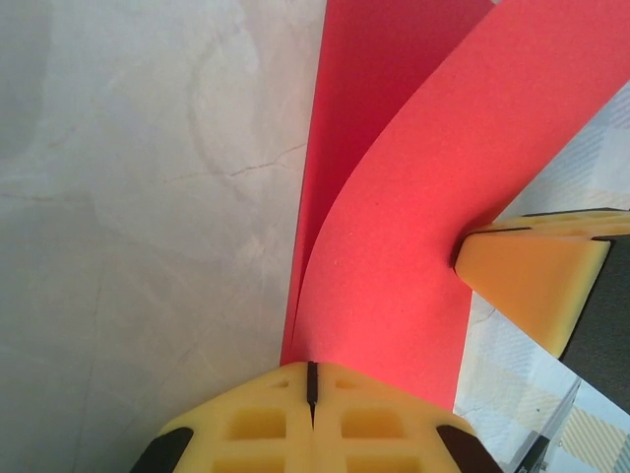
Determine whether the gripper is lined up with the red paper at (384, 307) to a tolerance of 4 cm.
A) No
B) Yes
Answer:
B
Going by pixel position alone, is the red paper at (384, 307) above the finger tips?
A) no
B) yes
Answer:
B
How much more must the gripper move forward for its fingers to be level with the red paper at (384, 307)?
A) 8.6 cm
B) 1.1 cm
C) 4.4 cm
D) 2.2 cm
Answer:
D
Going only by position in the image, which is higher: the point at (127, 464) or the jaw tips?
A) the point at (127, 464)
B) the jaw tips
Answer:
B
